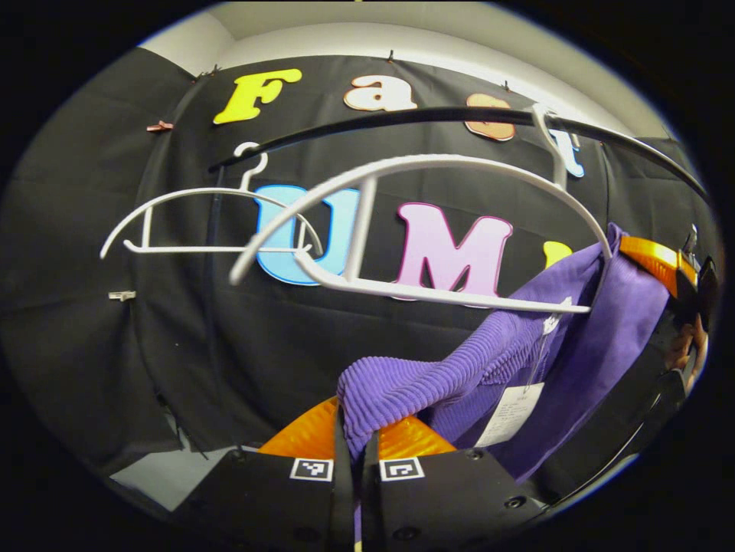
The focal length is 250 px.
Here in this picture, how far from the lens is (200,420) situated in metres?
0.71

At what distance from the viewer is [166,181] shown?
59.6 cm

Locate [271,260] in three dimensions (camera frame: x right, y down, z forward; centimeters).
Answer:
(-26.4, -5.0, 63.7)

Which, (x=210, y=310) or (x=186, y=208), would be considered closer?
(x=210, y=310)

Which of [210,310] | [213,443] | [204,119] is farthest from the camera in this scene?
[213,443]

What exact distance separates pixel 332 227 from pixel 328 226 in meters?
0.01

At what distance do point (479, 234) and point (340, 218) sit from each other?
397mm

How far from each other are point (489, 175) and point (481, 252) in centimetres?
27.8

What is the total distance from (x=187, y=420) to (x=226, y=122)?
142.9cm

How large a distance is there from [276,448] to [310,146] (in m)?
0.76

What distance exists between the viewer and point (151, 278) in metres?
0.63

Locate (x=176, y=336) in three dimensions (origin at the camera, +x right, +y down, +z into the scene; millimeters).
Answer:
(-691, 246, 664)

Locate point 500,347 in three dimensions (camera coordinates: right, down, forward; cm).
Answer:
(8.7, 5.2, 13.6)

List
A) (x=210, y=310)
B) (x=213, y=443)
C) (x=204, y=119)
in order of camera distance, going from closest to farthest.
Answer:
(x=210, y=310) → (x=204, y=119) → (x=213, y=443)

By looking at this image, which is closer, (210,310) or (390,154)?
(210,310)

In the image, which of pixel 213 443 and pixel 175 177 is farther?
pixel 213 443

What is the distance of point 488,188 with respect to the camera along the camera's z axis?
630 millimetres

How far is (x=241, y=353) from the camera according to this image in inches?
26.54

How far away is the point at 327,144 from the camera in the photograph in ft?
2.01

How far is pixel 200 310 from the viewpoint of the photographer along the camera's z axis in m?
0.66

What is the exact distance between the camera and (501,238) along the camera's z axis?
0.64m

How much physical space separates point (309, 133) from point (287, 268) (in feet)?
1.52

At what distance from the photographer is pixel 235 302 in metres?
0.65
